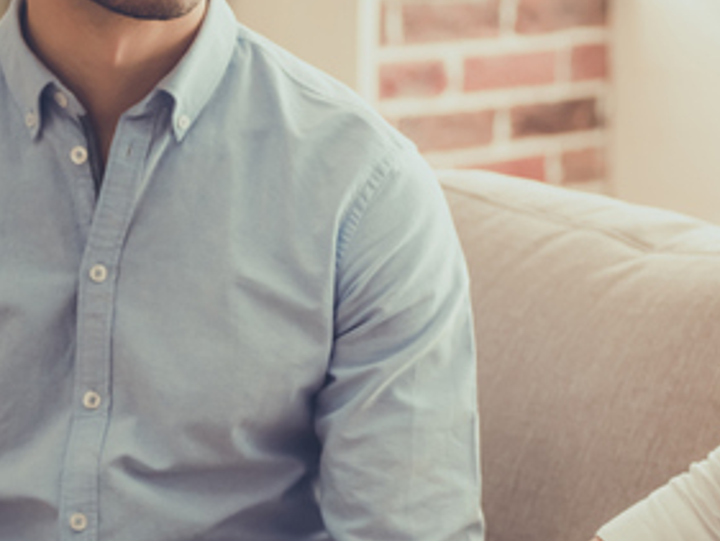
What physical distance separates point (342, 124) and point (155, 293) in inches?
8.8

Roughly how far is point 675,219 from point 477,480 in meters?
0.45

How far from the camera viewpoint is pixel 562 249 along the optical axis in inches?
74.9

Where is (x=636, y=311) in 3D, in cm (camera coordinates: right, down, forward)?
(26, 4, 177)

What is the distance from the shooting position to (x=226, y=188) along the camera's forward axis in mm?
1617

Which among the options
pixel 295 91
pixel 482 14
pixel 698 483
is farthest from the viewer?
pixel 482 14

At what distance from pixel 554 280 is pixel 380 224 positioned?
0.32m

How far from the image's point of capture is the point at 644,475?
1685mm

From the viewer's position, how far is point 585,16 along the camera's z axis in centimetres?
341

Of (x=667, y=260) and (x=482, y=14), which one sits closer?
(x=667, y=260)

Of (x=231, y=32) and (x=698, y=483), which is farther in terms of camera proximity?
(x=231, y=32)

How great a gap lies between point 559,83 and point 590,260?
1548mm

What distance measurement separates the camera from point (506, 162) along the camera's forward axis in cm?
330

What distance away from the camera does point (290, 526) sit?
1.63 meters

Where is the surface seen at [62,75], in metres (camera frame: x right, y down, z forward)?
(-0.26, -0.17, 1.69)

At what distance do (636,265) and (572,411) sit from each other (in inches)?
6.6

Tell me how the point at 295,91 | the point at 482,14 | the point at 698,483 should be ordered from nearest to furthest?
the point at 698,483, the point at 295,91, the point at 482,14

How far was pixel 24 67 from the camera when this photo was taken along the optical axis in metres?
1.65

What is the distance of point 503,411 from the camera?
6.00 feet

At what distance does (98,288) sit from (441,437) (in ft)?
1.03

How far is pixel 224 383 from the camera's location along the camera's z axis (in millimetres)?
1571

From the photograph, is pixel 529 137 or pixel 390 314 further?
pixel 529 137

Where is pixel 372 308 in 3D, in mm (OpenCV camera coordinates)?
(11, 32, 1592)
